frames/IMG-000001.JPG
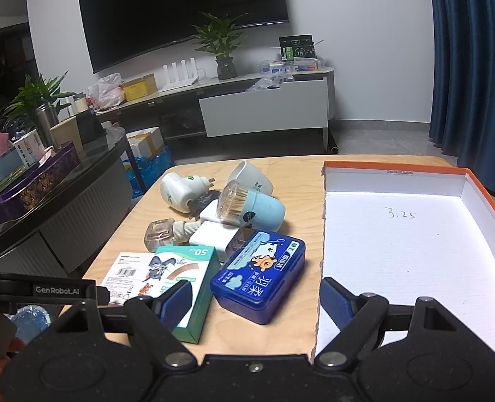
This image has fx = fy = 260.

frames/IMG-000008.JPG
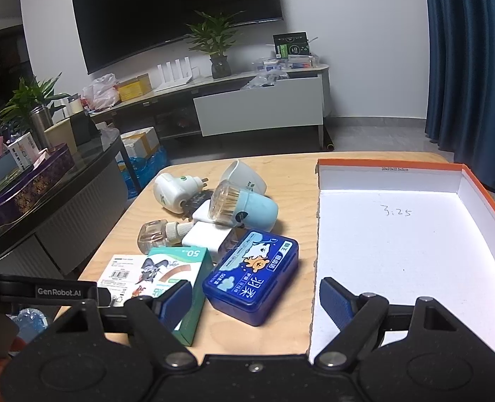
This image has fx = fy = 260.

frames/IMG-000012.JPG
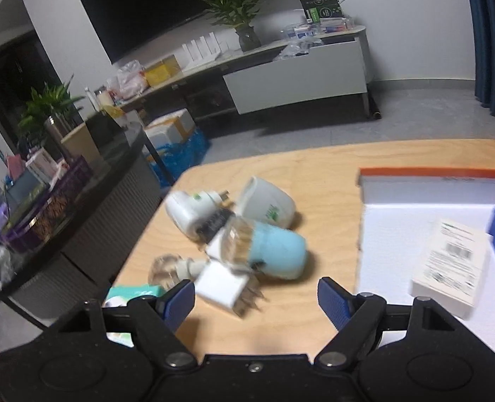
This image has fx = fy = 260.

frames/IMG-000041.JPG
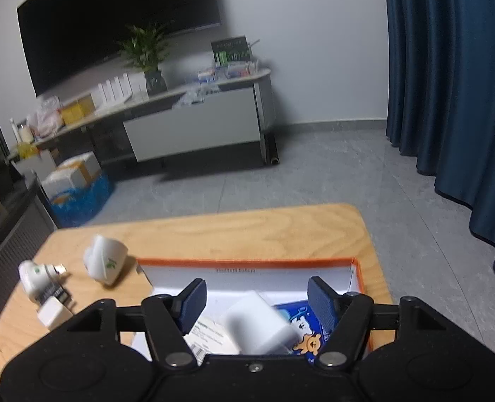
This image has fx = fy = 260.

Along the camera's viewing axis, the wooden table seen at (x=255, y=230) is 0.35 m out.
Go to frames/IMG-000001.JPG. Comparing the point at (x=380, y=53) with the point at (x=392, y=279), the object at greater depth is the point at (x=380, y=53).
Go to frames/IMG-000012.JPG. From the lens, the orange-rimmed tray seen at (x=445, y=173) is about 0.21 m away.
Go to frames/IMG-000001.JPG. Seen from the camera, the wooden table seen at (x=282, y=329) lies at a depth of 0.21 m.
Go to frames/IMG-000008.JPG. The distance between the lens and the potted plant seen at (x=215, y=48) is 1.24 m.
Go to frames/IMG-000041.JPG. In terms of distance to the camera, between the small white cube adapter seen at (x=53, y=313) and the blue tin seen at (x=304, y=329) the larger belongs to the small white cube adapter.
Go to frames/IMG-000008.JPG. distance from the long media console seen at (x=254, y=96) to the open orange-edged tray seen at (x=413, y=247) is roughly 1.05 m
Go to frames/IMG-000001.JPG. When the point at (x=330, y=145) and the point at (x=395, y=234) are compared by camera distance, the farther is the point at (x=330, y=145).
